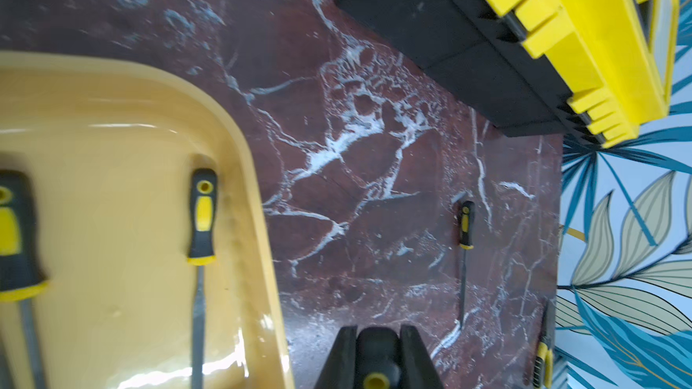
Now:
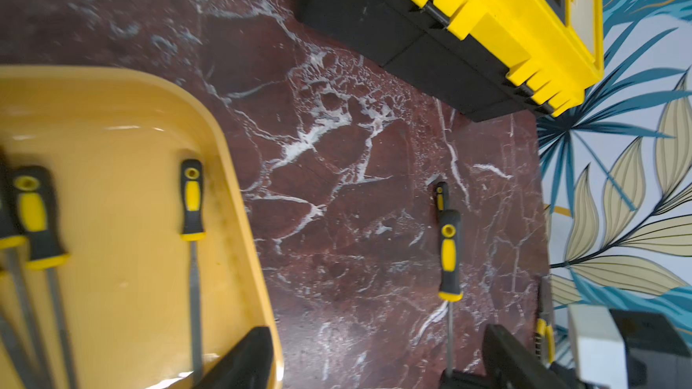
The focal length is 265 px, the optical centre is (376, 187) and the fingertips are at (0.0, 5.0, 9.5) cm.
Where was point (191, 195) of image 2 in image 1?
[202, 213]
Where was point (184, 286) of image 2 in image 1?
[187, 315]
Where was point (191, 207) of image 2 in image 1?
[201, 227]
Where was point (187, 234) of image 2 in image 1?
[194, 258]
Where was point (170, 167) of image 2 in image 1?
[179, 176]
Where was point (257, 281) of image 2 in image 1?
[273, 313]
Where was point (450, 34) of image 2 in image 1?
[521, 51]
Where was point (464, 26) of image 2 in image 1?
[542, 44]
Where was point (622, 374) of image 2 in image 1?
out of view
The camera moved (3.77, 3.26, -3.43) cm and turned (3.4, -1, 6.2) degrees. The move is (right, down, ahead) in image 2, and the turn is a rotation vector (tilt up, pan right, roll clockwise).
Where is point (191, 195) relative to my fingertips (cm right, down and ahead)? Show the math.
Same point in image 1: (202, 213)
Lens distortion: small
Without the rotation = (202, 213) rotated by (-3.4, 1, -6.2) degrees = (212, 247)
Disparity in y = 247 - 195 = 52 px
Pixels from centre = 247 - 187 = 60 px
Depth = (focal length × move down - pixels from centre × move ahead) / disparity = (265 × 3.26 - 60 × (-3.43)) / 52 = (863.9 - (-205.8)) / 52 = 1069.7 / 52 = 20.6 cm
Right of the camera = (x - centre x) × depth / focal length = (191 - 376) × 20.6 / 265 = -14.4 cm
Down from the camera = (y - centre y) × depth / focal length = (195 - 187) × 20.6 / 265 = 0.6 cm
Offset = (right, down, depth) - fingertips = (-14.4, 0.6, 20.6) - (0.0, 5.0, 9.5) = (-14.4, -4.4, 11.1) cm
Would the fingertips close on that exact spot? no
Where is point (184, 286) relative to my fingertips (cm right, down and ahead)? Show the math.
Same point in image 1: (187, 315)
Lens distortion: small
Without the rotation = (187, 315) rotated by (-3.4, 1, -6.2) degrees = (204, 353)
Disparity in y = 353 - 286 = 67 px
Pixels from centre = 353 - 187 = 166 px
Depth = (focal length × move down - pixels from centre × move ahead) / disparity = (265 × 3.26 - 166 × (-3.43)) / 67 = (863.9 - (-569.38)) / 67 = 1433.28 / 67 = 21.4 cm
Right of the camera ≈ -15.6 cm
Down from the camera ≈ 7.5 cm
Offset = (right, down, depth) - fingertips = (-15.6, 7.5, 21.4) - (0.0, 5.0, 9.5) = (-15.6, 2.5, 11.9) cm
Would the fingertips close on that exact spot? no
